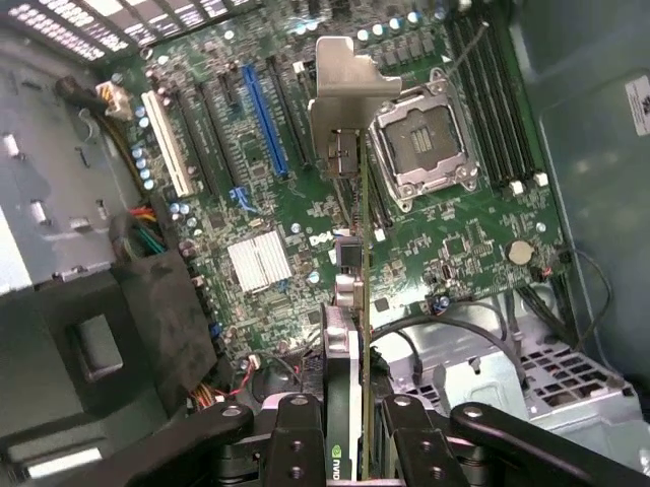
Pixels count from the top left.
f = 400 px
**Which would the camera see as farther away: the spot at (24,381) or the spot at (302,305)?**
the spot at (302,305)

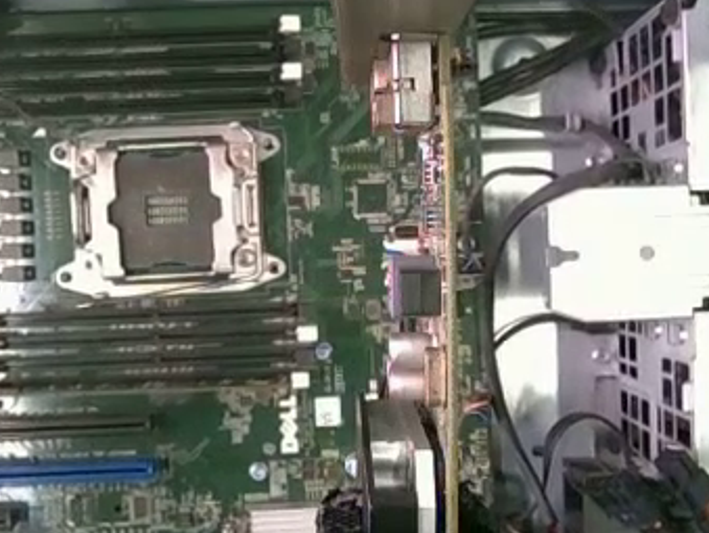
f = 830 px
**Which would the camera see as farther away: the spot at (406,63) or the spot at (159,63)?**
the spot at (159,63)

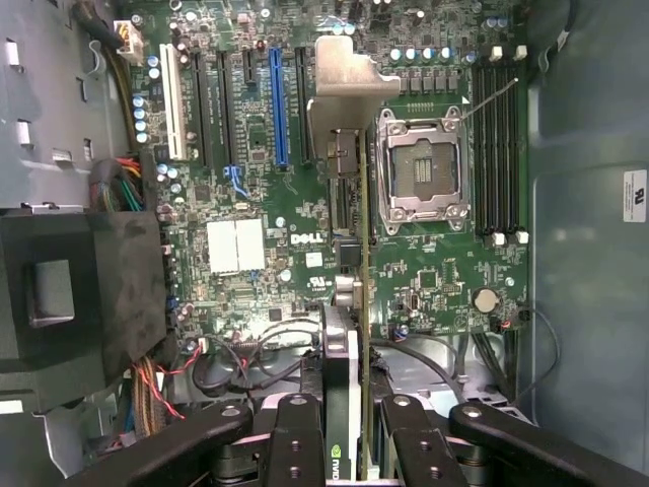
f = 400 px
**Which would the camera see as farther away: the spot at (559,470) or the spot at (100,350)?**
the spot at (100,350)

